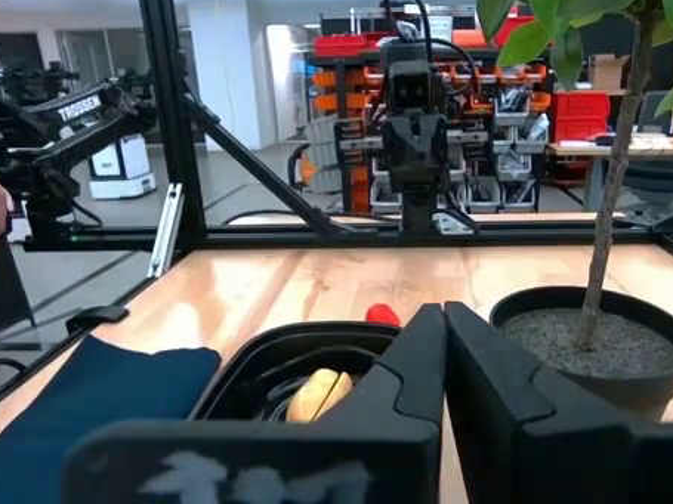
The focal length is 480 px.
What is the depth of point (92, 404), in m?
0.38
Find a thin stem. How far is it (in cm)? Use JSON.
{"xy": [584, 339], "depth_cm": 30.5}
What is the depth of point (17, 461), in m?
0.32
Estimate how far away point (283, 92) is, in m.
4.92
